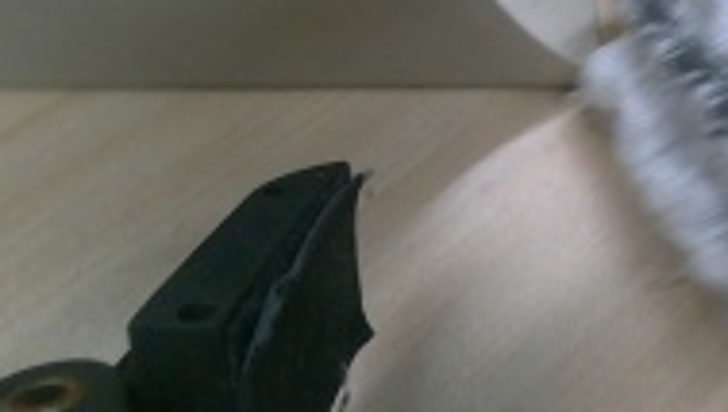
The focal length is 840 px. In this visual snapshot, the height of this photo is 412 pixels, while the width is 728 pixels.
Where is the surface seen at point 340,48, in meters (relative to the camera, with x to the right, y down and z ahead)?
(-0.003, -0.025, 0.135)

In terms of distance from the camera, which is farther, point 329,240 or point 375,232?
point 375,232

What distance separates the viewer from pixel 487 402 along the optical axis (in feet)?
0.404

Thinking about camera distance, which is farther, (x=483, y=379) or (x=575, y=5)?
(x=575, y=5)

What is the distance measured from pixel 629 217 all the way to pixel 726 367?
0.093 feet

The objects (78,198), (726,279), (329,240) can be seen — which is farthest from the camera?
(78,198)

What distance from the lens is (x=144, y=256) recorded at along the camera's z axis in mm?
138

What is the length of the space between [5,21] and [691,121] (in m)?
0.104

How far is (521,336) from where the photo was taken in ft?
0.414

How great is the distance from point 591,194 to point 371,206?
0.118 feet

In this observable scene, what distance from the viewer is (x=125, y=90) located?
0.150m

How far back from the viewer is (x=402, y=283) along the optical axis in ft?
0.433

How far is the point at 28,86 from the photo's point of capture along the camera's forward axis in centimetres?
15.0

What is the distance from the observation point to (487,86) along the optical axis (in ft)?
0.472

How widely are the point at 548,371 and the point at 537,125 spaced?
0.139 ft

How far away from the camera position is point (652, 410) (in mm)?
120

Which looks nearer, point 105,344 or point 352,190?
point 352,190

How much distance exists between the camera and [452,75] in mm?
141

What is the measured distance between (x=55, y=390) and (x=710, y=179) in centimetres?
9.5

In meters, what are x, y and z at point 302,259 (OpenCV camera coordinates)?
(-0.005, 0.005, 0.083)

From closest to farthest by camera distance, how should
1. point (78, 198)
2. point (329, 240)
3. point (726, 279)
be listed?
point (329, 240)
point (726, 279)
point (78, 198)

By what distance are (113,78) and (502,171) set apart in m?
0.065

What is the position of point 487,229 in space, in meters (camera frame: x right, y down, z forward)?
(0.020, 0.004, 0.134)
